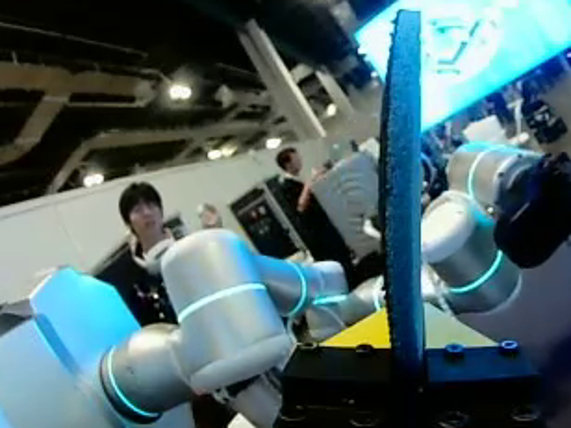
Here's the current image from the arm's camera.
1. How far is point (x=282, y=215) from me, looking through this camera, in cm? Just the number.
516.6
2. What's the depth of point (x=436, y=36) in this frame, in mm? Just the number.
1597
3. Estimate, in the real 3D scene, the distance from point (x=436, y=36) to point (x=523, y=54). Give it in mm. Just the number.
428
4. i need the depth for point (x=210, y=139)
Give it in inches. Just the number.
271.1
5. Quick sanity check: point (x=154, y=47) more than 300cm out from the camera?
Yes.
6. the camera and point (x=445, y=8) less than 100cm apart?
No.
